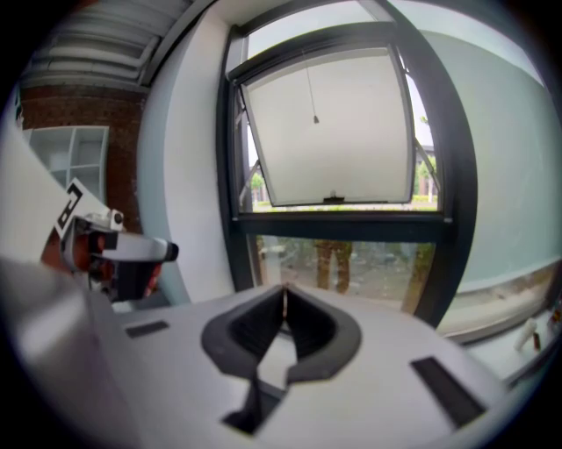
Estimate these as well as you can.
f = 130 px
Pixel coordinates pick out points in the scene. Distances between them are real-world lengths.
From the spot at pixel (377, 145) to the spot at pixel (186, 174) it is 83.6 cm.
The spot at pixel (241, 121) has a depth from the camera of 62.6 cm.
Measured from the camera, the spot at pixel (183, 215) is 43.7 cm away.
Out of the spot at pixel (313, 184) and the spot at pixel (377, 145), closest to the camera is the spot at pixel (377, 145).
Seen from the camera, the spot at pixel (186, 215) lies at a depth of 44.7 cm.
